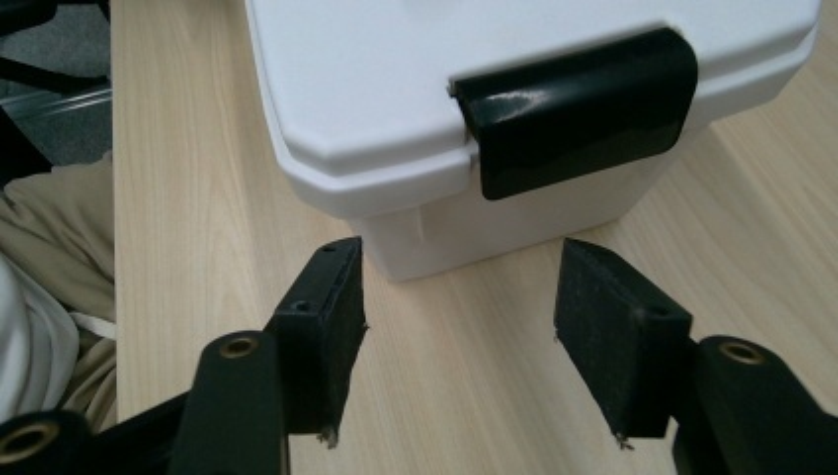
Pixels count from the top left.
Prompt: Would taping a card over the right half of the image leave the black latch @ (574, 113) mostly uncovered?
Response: no

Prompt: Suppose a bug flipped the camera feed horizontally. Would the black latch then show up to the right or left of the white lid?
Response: left

